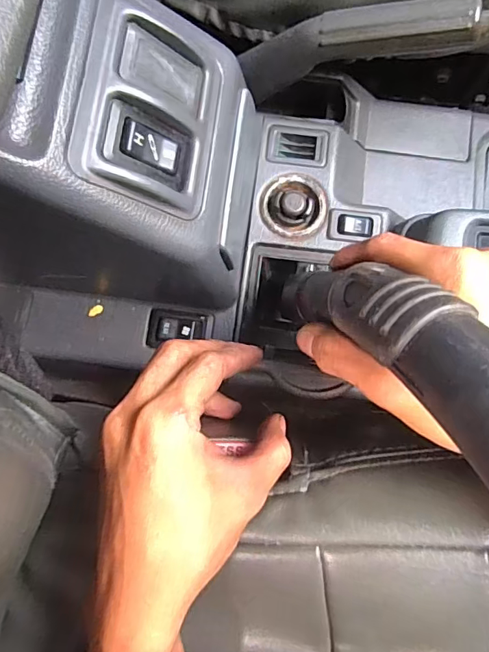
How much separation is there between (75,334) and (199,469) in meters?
0.187

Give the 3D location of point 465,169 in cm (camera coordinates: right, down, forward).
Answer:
(19.0, -13.5, 40.2)

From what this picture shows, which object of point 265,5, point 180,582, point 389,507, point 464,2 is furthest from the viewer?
point 265,5

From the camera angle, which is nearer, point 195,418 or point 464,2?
point 195,418

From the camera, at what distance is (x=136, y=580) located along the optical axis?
20.5cm

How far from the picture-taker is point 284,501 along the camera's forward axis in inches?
9.80

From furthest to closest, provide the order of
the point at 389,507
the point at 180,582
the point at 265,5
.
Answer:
1. the point at 265,5
2. the point at 389,507
3. the point at 180,582

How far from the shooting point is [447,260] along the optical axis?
0.611 feet

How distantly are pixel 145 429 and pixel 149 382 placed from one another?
29 millimetres

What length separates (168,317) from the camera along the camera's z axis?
35.5 cm

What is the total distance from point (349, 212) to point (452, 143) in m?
0.134

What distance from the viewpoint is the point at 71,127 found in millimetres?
202

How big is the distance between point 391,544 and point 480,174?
32.5cm

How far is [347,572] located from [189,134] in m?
0.227

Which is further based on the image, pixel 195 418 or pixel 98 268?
pixel 98 268

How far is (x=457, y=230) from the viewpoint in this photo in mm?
301

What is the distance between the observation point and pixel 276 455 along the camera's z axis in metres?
0.239

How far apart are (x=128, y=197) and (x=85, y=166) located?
0.077 feet

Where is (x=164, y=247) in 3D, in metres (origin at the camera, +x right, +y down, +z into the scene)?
(-0.040, -0.040, 0.243)

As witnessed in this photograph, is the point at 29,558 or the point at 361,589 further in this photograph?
the point at 29,558

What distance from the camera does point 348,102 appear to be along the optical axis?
1.277 feet

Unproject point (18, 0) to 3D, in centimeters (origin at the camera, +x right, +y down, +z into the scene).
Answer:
(-7.4, -10.7, 15.6)

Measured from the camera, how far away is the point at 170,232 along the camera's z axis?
0.790 feet
